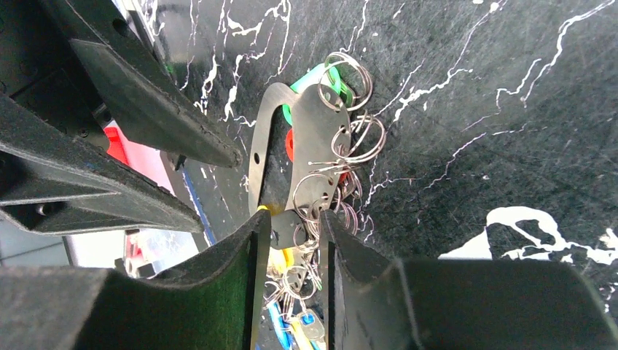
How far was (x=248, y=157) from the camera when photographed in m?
0.231

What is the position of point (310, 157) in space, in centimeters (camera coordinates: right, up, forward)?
(0.1, 1.1, 16.7)

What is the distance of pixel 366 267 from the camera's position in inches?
3.06

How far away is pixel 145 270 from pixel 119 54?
68.6cm

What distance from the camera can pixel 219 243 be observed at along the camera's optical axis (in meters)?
0.098

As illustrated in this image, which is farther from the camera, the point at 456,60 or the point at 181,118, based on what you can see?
the point at 181,118

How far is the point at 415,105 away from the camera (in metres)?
0.120

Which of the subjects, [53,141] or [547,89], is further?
[53,141]

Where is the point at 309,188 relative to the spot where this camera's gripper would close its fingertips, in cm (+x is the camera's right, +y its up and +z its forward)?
(0.8, 1.2, 2.4)

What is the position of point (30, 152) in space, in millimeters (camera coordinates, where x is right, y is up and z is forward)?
(-94, 9, 105)

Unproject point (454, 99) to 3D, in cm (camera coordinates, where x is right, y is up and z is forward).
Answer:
(5.0, 2.7, 10.9)

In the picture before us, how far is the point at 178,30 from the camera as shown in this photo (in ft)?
0.926

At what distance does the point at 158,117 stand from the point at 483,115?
5.50 inches

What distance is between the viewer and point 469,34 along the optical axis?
0.329ft

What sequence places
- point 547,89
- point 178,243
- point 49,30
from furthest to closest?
point 178,243 > point 49,30 > point 547,89

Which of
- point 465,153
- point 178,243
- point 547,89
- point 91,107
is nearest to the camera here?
point 547,89

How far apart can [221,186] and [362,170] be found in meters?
0.169

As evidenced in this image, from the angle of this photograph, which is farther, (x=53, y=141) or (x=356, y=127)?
(x=356, y=127)

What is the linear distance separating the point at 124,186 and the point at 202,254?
0.054m

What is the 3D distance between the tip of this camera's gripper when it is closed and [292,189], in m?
0.040

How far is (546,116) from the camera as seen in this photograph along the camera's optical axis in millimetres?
89

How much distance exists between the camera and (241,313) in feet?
0.311

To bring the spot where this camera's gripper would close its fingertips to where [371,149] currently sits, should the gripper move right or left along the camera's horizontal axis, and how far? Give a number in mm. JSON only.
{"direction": "right", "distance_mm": 35}

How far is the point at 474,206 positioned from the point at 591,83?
0.048 m

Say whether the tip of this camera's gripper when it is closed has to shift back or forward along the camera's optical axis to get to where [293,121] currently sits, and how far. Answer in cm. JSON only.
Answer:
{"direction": "forward", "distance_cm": 2.2}

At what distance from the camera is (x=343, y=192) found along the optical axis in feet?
0.524

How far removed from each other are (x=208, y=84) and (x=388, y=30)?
0.178m
